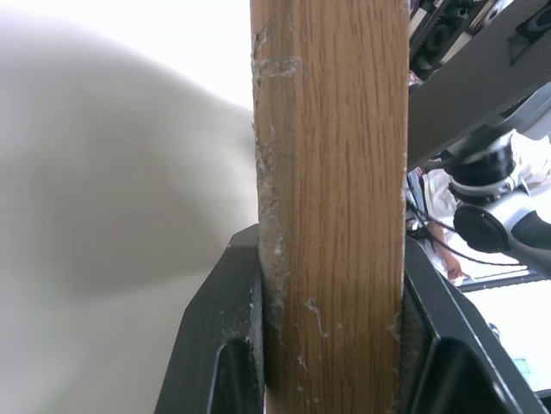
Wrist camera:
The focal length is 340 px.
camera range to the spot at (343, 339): 0.06 m.
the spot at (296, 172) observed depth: 0.06 m.
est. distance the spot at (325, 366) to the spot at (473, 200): 0.33 m.
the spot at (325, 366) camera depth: 0.06 m.
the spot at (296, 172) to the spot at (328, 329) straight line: 0.03 m.
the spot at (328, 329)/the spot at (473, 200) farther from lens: The spot at (473, 200).
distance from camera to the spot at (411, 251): 0.07 m.
